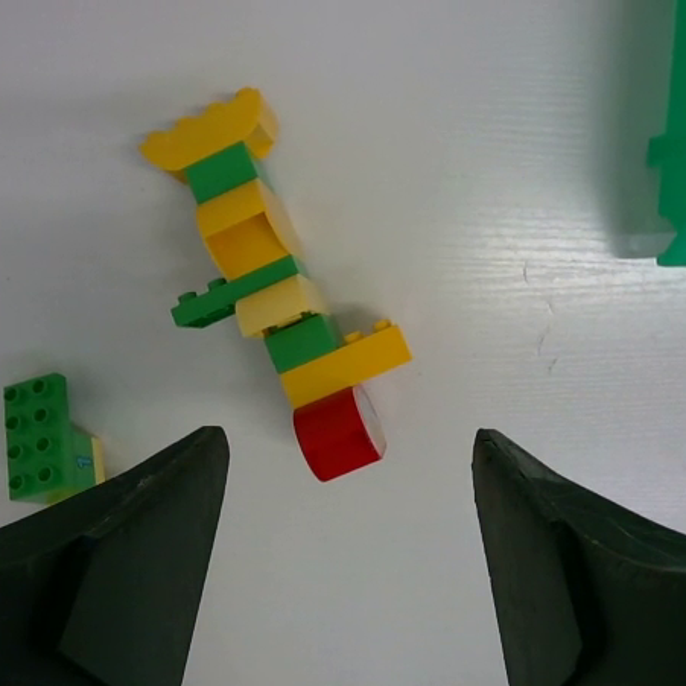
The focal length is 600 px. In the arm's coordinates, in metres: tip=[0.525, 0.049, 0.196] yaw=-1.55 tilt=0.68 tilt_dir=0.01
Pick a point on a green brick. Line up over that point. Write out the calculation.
Green brick: pixel (314, 335)
Spot straight below the gripper: (356, 347)
Error right in the picture ≈ -0.021 m
Error up in the picture ≈ 0.005 m
Picture right, in the arm's axes = (cos(yaw), sin(yaw)) = (cos(-1.55), sin(-1.55)) = (0.021, -1.000)
Picture up, in the arm's axes = (-sin(yaw), cos(yaw)) = (1.000, 0.021)
Move = error right · picture right + error up · picture up = -0.021 · (0.021, -1.000) + 0.005 · (1.000, 0.021) = (0.005, 0.021) m
Goal = tip + move = (0.525, 0.049) + (0.005, 0.021) = (0.530, 0.070) m
Distance to move = √(0.005² + 0.021²) = 0.022 m
Lined up already (within 0.02 m)? 0.022 ≥ 0.02, so no
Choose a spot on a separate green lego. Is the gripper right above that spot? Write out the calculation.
Separate green lego: pixel (53, 457)
Spot straight below the gripper: (356, 347)
Error right in the picture ≈ -0.158 m
Error up in the picture ≈ -0.057 m
Picture right, in the arm's axes = (cos(yaw), sin(yaw)) = (cos(-1.55), sin(-1.55)) = (0.021, -1.000)
Picture up, in the arm's axes = (-sin(yaw), cos(yaw)) = (1.000, 0.021)
Move = error right · picture right + error up · picture up = -0.158 · (0.021, -1.000) + (-0.057) · (1.000, 0.021) = (-0.060, 0.157) m
Goal = tip + move = (0.525, 0.049) + (-0.060, 0.157) = (0.465, 0.206) m
Distance to move = √((-0.060)² + 0.157²) = 0.168 m
Lined up (within 0.02 m)? 0.168 ≥ 0.02, so no
